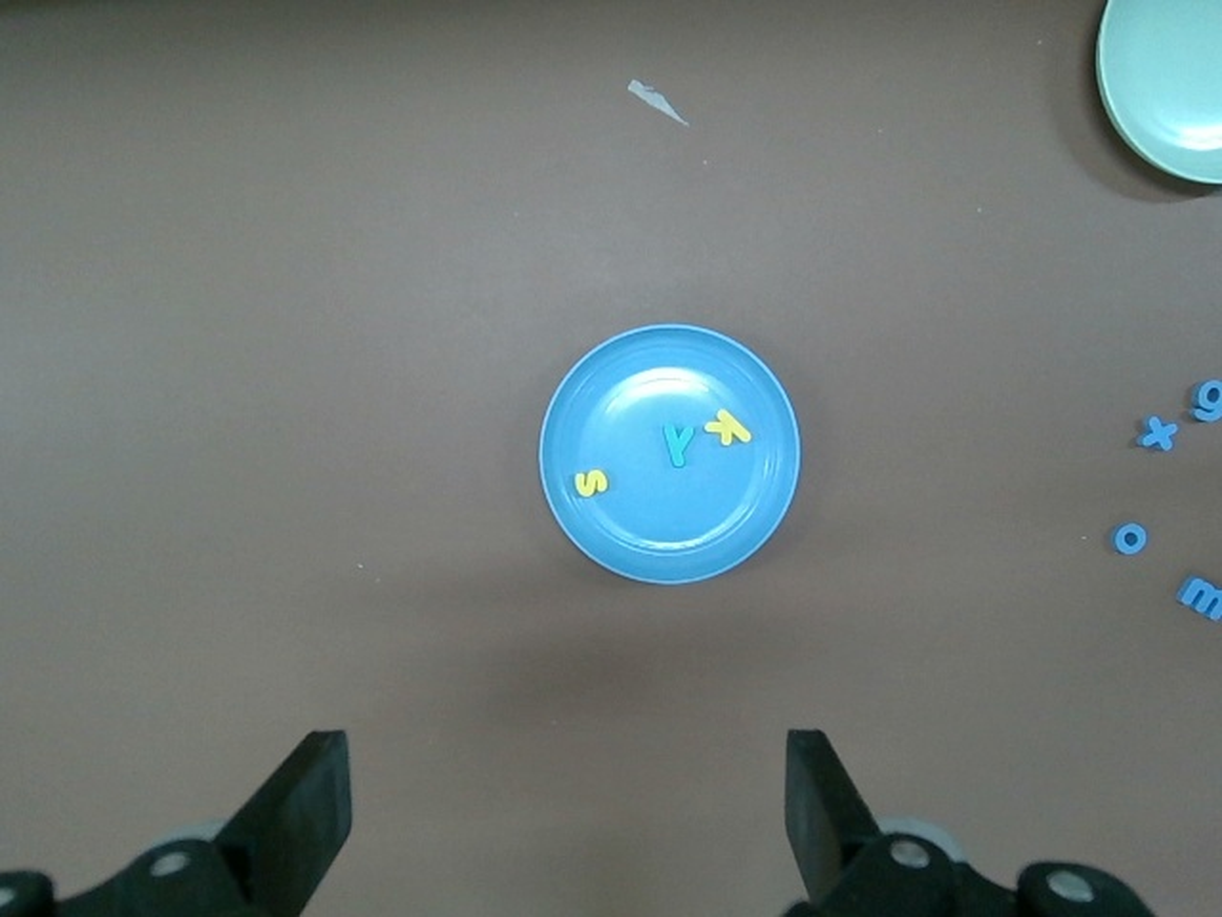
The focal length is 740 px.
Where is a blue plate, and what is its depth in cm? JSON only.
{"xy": [669, 444], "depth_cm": 57.6}
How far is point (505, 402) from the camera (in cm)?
58.0
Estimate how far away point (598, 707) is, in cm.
60.5
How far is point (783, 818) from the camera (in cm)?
61.5
